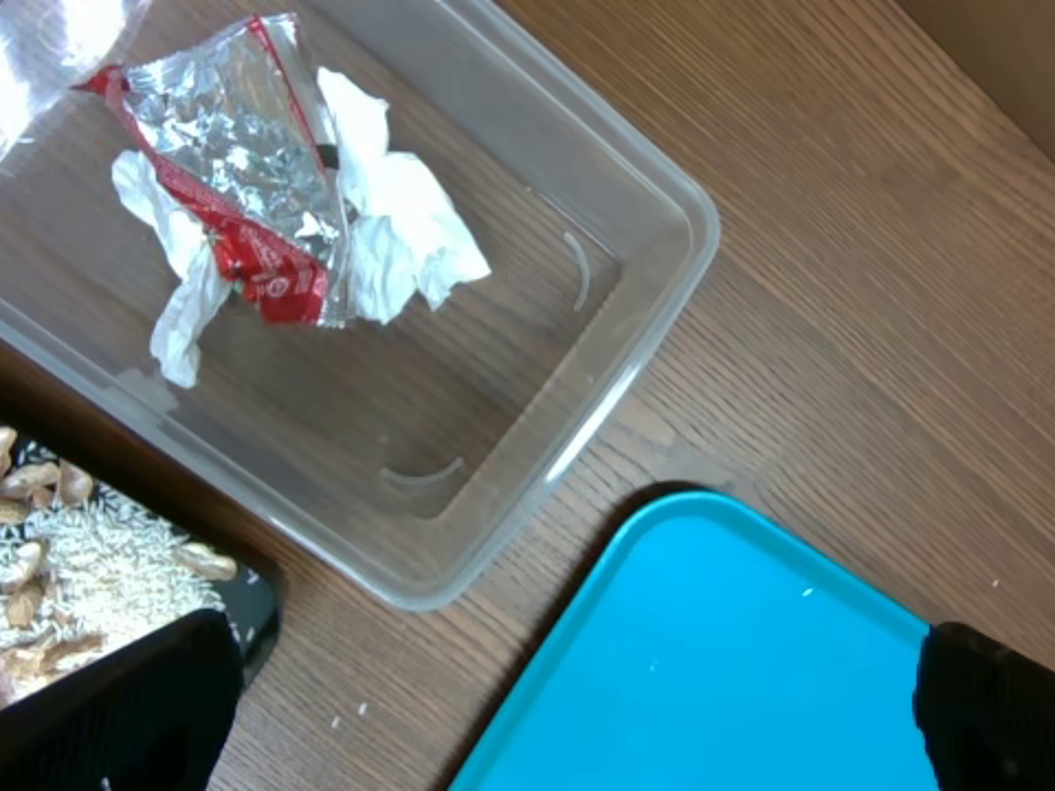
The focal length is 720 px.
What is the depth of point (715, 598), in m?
0.364
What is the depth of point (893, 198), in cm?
38.2
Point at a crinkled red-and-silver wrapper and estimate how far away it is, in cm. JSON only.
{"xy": [218, 108], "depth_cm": 27.1}
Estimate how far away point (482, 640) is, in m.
0.348
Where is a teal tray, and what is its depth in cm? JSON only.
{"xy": [717, 677], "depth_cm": 36.5}
